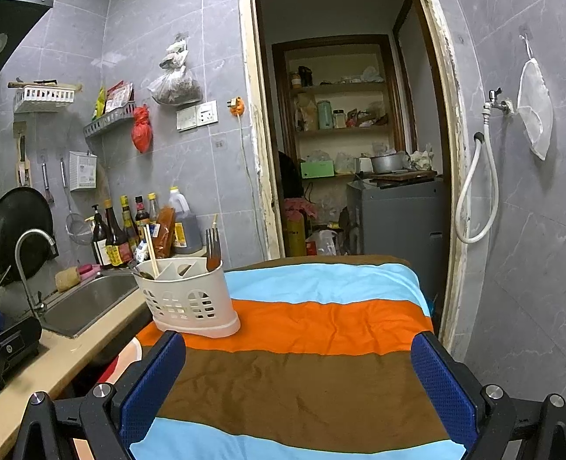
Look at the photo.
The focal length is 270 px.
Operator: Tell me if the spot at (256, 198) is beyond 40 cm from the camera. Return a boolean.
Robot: true
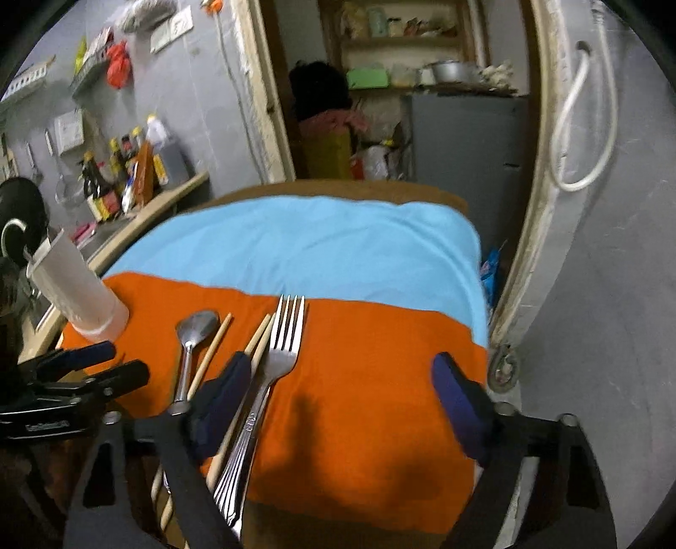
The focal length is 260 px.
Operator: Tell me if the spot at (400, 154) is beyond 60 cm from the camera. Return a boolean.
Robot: true
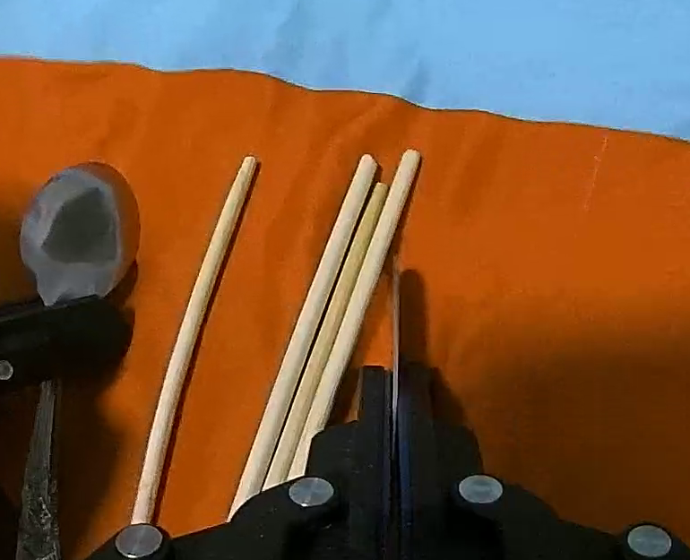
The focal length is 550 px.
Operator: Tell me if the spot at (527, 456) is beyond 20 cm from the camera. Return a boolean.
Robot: false
